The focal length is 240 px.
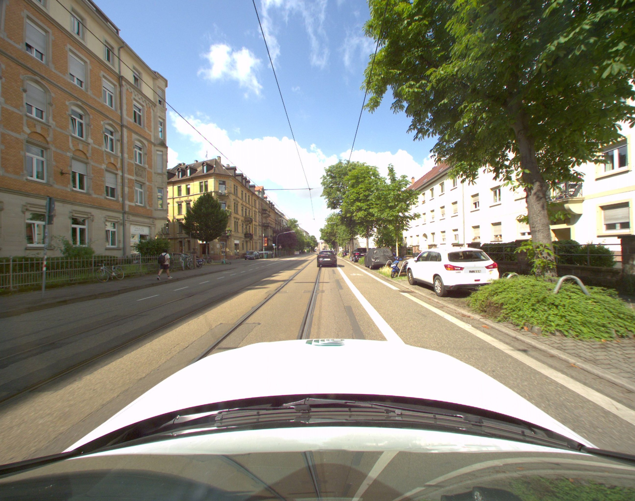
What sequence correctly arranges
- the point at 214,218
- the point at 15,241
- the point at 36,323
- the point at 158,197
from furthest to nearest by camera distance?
the point at 214,218
the point at 158,197
the point at 15,241
the point at 36,323

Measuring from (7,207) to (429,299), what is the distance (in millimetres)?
21927

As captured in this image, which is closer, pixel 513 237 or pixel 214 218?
pixel 513 237

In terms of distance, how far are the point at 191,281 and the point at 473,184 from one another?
1393 centimetres

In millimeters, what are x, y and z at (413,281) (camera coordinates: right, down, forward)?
(3986, 1423, 10395)

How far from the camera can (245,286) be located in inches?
412

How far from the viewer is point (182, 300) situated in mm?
7682

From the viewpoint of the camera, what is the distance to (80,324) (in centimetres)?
529

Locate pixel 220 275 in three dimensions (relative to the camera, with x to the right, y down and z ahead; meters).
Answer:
(-6.71, 1.75, 15.70)

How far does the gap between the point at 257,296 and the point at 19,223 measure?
16.6 metres

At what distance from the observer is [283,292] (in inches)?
337

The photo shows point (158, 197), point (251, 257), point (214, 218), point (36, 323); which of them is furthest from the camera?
point (251, 257)

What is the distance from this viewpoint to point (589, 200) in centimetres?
1299

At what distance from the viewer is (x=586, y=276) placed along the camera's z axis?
7.69 m

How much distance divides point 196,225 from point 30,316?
23.0 metres

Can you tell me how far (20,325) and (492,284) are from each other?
11.1 metres

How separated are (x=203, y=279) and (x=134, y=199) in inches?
560

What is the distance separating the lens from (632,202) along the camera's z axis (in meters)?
11.2

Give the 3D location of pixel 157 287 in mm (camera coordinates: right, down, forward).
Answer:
(-7979, 1841, 11529)

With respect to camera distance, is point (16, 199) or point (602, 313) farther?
point (16, 199)

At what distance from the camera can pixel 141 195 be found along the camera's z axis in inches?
903

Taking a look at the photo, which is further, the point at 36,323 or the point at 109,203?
the point at 109,203

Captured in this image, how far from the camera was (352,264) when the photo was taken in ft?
83.3
